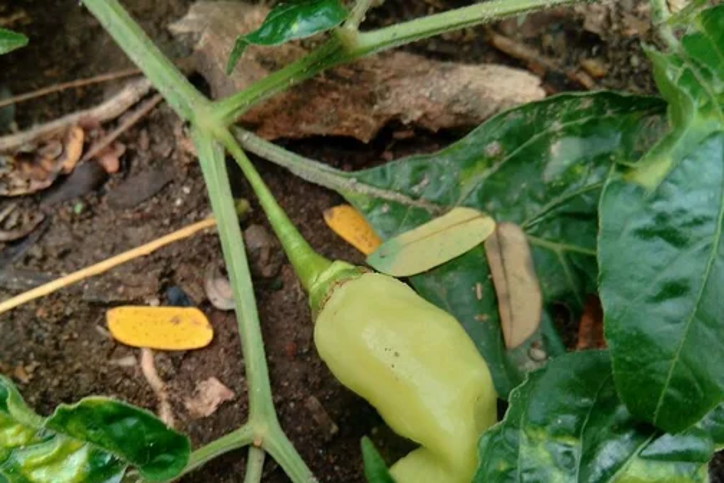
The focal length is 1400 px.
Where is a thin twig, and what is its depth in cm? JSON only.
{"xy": [36, 131], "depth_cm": 36.9}
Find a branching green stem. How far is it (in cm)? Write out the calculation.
Pixel: (239, 279)
Endpoints: (198, 130), (262, 434)
Span in pixels = √((262 - 198)² + (434 - 130)²) = 311 px
True span ≈ 7.6 cm
Depth = focal length · true span / span in pixels = 1400 · 7.6 / 311 = 34.2 cm
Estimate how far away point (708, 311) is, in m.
0.284
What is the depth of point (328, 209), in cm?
36.3
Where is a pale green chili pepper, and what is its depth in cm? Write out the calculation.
Pixel: (410, 380)
Endpoints: (352, 276), (470, 480)
Span in pixels = √((470 - 352)² + (480 - 276)²) = 236 px
True span ≈ 5.1 cm
Depth = focal length · true span / span in pixels = 1400 · 5.1 / 236 = 30.3 cm
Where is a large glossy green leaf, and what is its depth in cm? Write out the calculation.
Pixel: (526, 193)
Endpoints: (425, 296), (621, 95)
Span in pixels = √((621 - 425)² + (296 - 95)²) = 281 px
True span ≈ 6.8 cm
Depth = focal length · true span / span in pixels = 1400 · 6.8 / 281 = 33.9 cm
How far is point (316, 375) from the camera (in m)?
0.350
